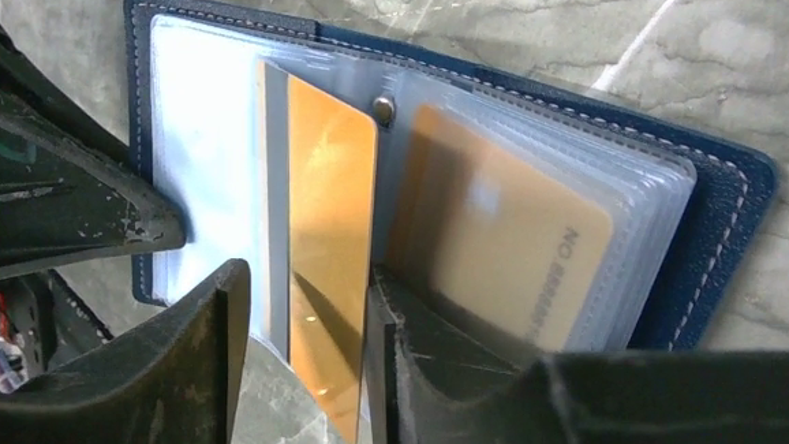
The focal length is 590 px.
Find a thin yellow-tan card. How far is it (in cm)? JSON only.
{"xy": [500, 237], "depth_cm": 11.6}
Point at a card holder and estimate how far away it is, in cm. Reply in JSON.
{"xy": [348, 60], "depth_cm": 13.4}
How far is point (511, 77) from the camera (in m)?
0.123
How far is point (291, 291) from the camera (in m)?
0.154
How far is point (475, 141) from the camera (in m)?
0.115
